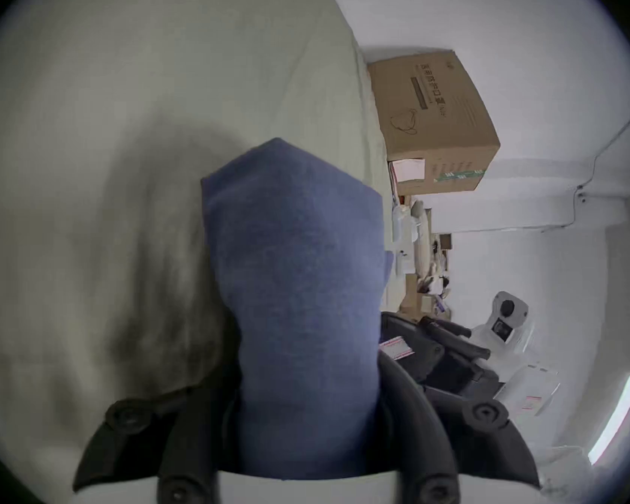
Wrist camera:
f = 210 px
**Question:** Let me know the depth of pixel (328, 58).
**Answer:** 221 mm

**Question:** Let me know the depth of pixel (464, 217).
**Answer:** 2494 mm

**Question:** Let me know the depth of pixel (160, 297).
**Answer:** 60 mm

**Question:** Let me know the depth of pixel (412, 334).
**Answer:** 132 mm

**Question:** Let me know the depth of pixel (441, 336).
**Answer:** 126 mm

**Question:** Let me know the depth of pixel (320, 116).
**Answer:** 182 mm

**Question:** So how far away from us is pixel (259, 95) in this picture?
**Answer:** 102 mm

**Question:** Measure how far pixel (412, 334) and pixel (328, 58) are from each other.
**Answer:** 349 mm

